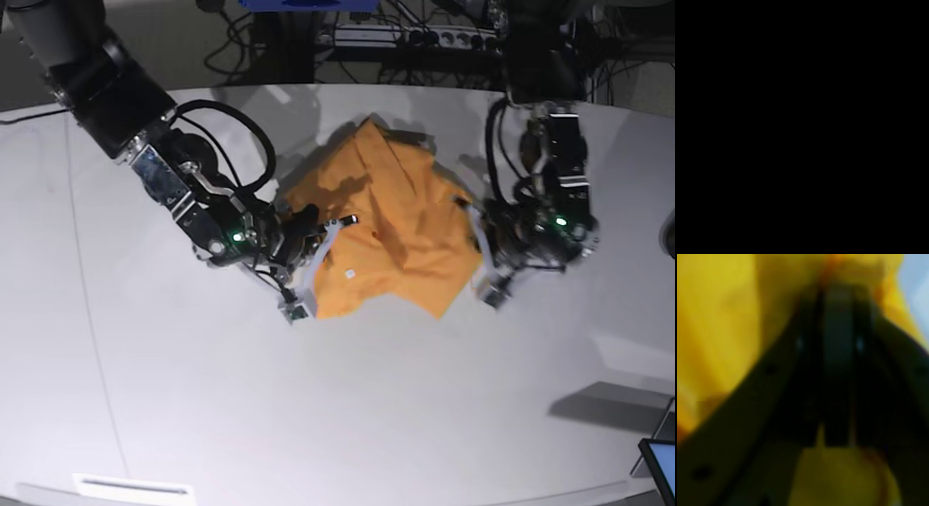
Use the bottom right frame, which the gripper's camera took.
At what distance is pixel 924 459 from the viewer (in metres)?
0.070

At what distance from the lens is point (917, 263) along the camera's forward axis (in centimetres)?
13.6

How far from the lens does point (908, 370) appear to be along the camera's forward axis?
0.079m

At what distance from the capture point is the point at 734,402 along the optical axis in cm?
7.6

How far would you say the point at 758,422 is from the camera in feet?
0.232
